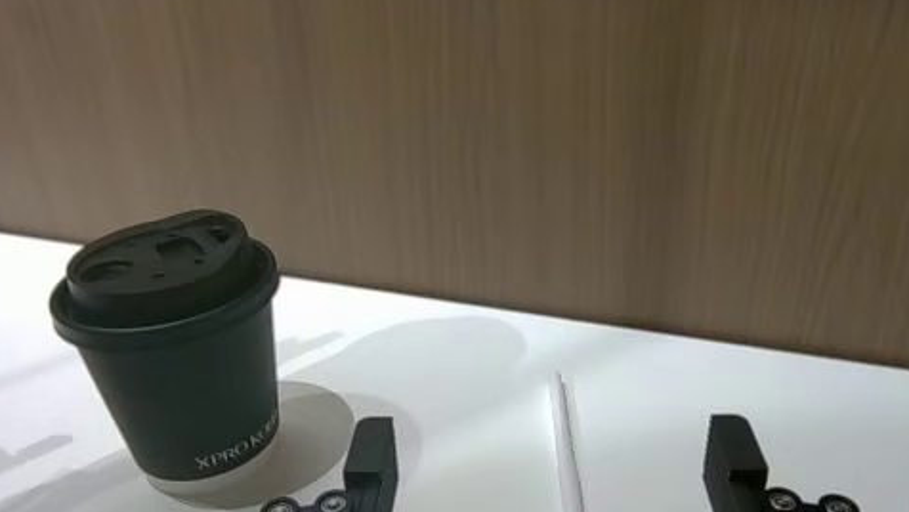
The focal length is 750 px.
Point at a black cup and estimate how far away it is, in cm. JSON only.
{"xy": [163, 302], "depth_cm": 28.3}
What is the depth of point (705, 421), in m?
0.375
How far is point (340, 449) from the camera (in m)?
0.360
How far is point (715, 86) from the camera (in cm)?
37.3
